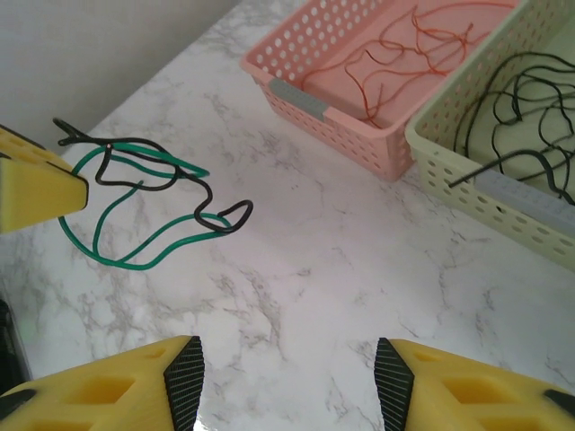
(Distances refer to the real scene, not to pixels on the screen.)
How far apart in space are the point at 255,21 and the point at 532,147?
0.464 m

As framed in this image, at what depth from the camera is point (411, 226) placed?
31.8 cm

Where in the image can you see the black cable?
(209,199)

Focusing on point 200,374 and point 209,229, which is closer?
point 200,374

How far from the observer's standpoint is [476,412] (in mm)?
59

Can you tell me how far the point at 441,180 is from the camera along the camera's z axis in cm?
28.6

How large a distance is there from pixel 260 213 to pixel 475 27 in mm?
329

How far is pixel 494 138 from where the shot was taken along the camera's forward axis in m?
0.326

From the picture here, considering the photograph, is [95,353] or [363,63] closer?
[95,353]

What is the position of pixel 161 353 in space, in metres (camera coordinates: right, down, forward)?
(-0.028, 0.030, 0.079)

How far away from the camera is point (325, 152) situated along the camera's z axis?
39.3 cm

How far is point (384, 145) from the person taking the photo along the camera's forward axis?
11.27 inches

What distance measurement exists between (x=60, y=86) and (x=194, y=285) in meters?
0.447

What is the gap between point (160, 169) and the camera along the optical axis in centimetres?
47.2

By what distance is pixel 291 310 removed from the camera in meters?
0.316

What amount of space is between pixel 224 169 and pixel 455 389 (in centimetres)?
39.0

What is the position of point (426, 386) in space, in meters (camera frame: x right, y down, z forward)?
(0.026, 0.031, 0.065)
